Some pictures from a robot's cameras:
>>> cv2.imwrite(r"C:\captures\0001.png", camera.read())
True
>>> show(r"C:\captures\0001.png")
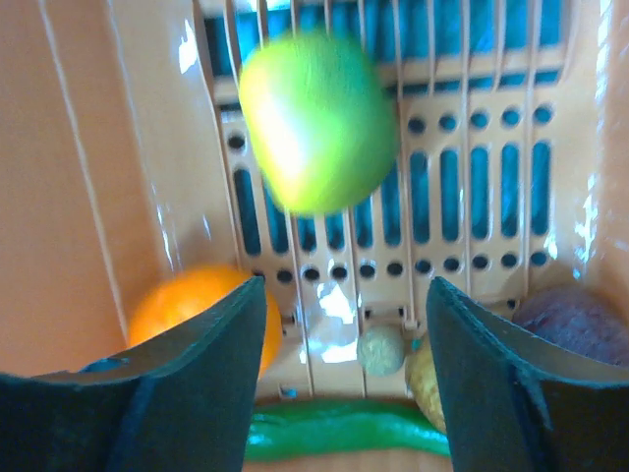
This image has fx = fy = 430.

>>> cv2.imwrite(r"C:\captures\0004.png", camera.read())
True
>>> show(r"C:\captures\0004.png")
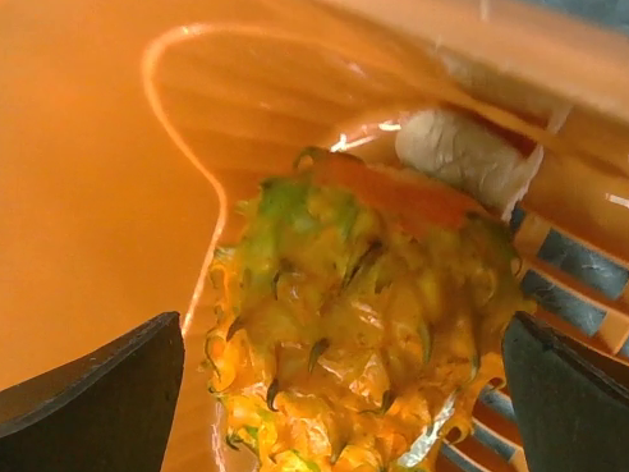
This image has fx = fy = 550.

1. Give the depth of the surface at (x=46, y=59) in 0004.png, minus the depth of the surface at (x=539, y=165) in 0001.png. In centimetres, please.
-6.5cm
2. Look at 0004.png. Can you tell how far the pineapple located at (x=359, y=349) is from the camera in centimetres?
15.1cm
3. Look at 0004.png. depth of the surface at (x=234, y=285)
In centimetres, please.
17.2cm
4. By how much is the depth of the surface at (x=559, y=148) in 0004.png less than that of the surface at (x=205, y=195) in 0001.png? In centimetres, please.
4.7cm
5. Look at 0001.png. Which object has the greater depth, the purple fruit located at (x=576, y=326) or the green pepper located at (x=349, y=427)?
the green pepper
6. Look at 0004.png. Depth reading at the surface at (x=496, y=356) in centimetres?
16.9cm
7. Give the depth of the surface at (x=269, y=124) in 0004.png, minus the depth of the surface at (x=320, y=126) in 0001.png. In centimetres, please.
7.0cm
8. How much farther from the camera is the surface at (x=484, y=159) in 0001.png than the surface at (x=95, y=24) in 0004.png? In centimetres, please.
7.1cm
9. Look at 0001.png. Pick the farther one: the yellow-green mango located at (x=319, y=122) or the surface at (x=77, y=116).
the surface at (x=77, y=116)
